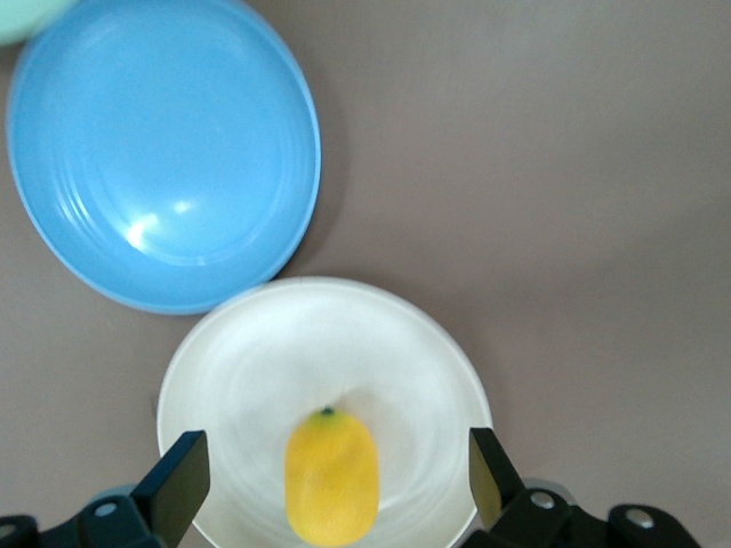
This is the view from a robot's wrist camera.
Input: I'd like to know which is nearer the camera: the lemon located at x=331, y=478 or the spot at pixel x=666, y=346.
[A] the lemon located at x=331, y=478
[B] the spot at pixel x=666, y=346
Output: A
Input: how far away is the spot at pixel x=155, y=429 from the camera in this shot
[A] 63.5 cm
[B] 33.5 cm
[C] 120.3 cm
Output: B
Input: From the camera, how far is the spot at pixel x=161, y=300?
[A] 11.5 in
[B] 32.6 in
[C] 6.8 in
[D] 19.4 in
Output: A
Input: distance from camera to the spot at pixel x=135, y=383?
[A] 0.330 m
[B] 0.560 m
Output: A
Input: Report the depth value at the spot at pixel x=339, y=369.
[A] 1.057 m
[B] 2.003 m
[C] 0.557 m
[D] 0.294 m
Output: D
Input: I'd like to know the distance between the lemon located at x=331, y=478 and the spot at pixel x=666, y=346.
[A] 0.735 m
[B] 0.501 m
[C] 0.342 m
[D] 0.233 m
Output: D
